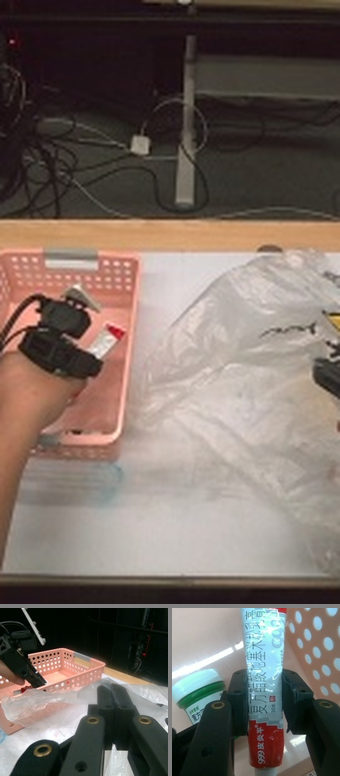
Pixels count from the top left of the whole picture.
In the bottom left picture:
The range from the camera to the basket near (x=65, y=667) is 56cm.
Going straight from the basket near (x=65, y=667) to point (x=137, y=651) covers 167cm.
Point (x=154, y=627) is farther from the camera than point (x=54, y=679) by 141cm.
